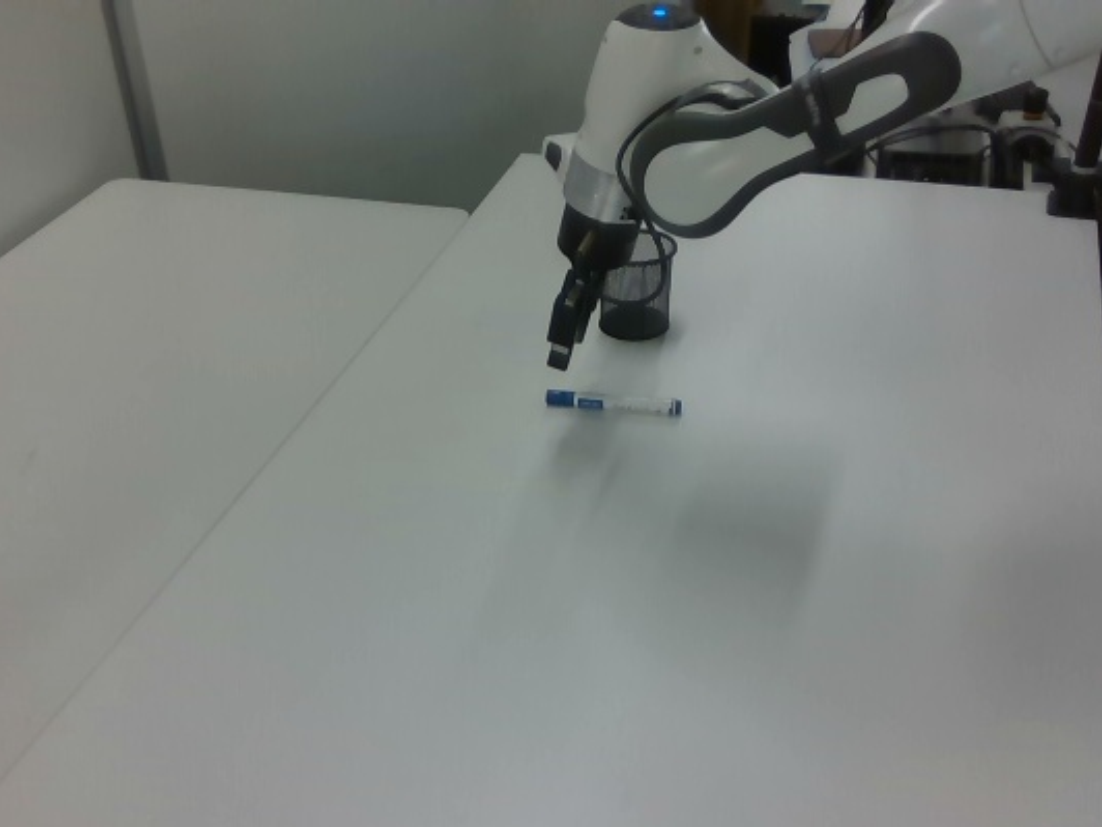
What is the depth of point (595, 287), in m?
1.219
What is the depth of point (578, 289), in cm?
119.9
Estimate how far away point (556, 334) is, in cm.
122.8
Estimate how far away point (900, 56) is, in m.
0.906
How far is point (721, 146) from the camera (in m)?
0.977
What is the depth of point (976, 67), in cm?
90.9
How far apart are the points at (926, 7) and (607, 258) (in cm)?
35.8
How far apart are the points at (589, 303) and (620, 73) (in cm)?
23.5
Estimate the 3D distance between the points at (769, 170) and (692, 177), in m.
0.058
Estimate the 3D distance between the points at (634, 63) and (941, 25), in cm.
24.8
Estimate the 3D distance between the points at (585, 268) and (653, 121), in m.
0.159
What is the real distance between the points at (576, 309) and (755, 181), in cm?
24.4
